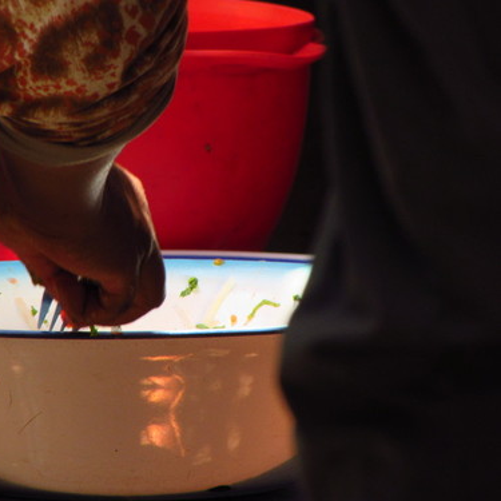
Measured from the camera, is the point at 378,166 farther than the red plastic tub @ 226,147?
no

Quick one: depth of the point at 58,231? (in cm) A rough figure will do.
90 centimetres

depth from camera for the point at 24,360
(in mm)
924 millimetres

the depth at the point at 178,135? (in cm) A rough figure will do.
126 centimetres

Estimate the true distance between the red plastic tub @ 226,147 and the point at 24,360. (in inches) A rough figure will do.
15 inches

